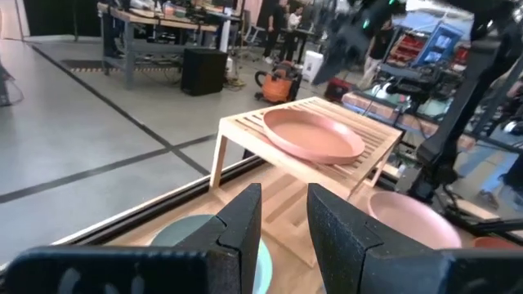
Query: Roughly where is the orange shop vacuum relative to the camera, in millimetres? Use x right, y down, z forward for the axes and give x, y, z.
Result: (236, -854, 3587)
